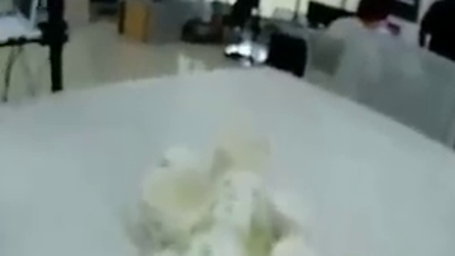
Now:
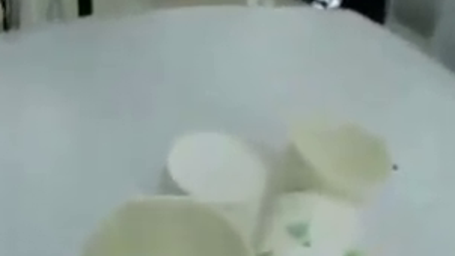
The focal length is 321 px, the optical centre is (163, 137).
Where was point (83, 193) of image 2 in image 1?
[107, 196]
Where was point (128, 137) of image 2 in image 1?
[123, 167]
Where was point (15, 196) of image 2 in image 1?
[65, 202]
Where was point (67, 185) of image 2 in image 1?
[95, 193]
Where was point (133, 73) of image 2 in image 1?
[113, 130]
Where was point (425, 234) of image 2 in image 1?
[318, 200]
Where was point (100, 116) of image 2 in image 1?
[101, 157]
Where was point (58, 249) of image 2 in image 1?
[101, 223]
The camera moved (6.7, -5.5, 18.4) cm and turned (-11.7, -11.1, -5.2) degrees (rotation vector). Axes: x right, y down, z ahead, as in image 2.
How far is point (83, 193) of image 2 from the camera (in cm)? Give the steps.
In image 1: (107, 196)
Lens distortion: small
Corrected for the turn = (107, 196) rotated by (11.7, 11.1, 5.2) degrees = (168, 127)
Shift in x = 168 - 83 = 85 px
Pixels from centre = 168 - 163 = 5 px
Depth = (focal length · move right - pixels from centre · move ahead) / shift = (321 · 6.7 - 5 · 18.4) / 85 = (2150.7 - 92) / 85 = 2058.7 / 85 = 24.2 cm
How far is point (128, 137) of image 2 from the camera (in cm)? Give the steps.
In image 1: (123, 167)
Lens distortion: small
Corrected for the turn = (123, 167) rotated by (11.7, 11.1, 5.2) degrees = (186, 100)
Shift in x = 186 - 128 = 58 px
Pixels from centre = 186 - 163 = 23 px
Depth = (focal length · move right - pixels from centre · move ahead) / shift = (321 · 6.7 - 23 · 18.4) / 58 = (2150.7 - 423.2) / 58 = 1727.5 / 58 = 29.8 cm
